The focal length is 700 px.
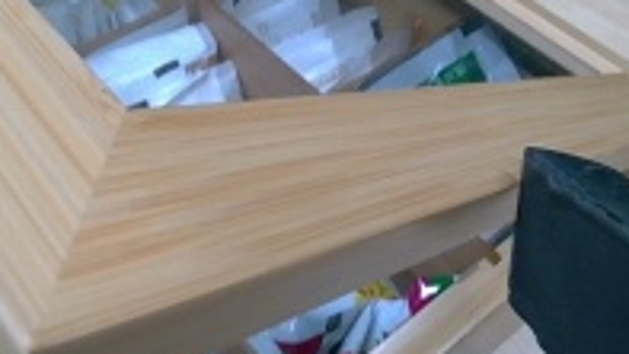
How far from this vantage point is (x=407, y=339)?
0.582 feet

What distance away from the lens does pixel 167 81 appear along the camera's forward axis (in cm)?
23.8

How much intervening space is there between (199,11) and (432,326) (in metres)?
0.142

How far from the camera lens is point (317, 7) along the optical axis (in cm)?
28.0

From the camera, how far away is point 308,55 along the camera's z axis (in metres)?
0.276

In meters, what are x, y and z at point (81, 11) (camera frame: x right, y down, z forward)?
(-0.090, -0.064, 0.259)

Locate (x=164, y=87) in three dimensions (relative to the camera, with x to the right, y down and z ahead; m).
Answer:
(-0.052, -0.031, 0.236)

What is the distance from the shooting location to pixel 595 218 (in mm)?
84

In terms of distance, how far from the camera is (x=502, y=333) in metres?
0.246

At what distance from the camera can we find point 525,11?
25.0cm

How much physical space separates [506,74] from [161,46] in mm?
122

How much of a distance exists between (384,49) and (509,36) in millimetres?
51

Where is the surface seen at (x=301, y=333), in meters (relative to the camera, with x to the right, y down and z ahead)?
(-0.004, 0.042, 0.188)

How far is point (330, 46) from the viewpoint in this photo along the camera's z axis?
0.282m

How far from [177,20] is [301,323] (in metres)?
0.122

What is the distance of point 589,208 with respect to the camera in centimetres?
8.6
